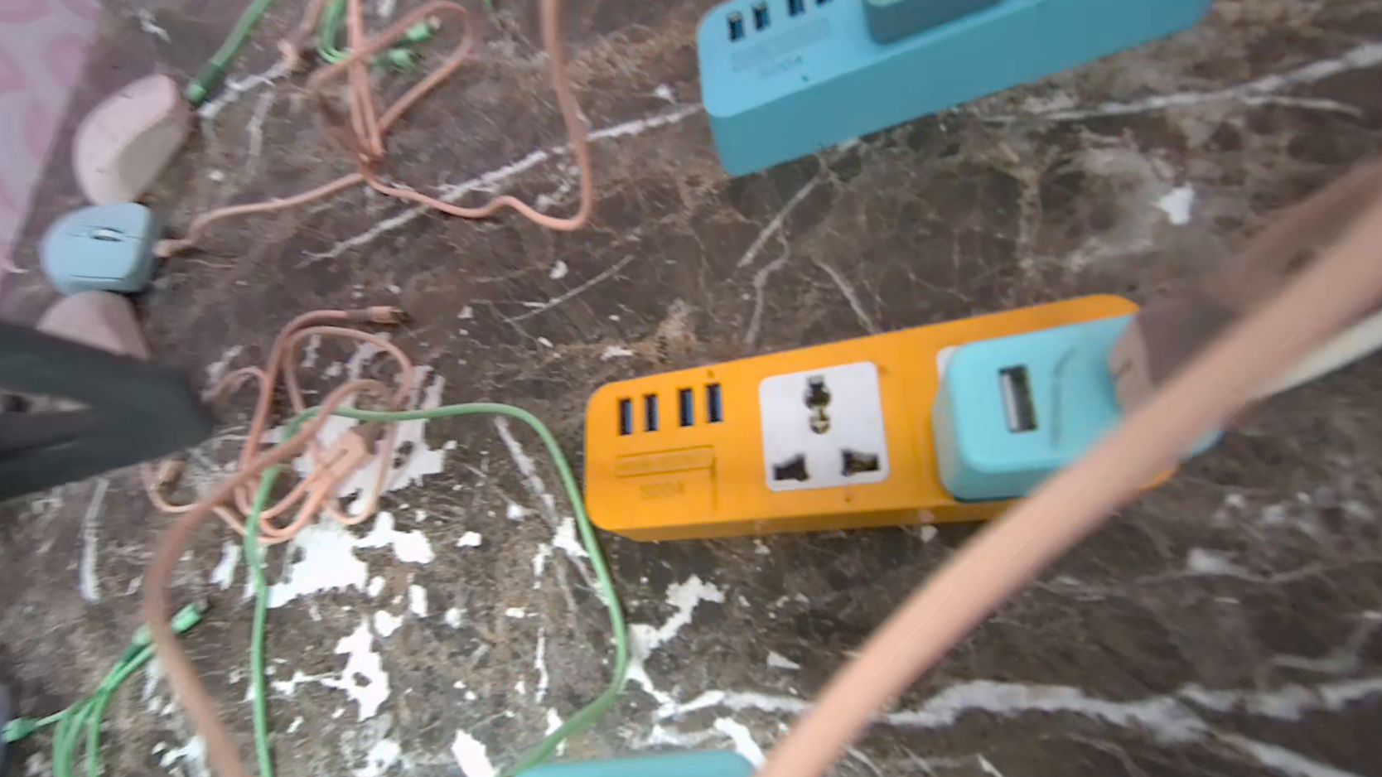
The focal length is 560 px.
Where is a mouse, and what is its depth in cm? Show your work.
Pixel: (130, 137)
Opposite edges: (82, 189), (177, 87)
Span in the image = √((177 - 82)² + (189 - 87)²) = 139 px
Real span ≈ 10.2 cm
Distance = focal length · real span / span in the image = 560 · 10.2 / 139 = 41.1 cm
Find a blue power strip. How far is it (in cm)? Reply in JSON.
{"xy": [804, 86], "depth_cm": 19.4}
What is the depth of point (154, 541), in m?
0.328
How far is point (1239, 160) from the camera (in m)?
0.167
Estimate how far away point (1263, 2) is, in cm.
17.3
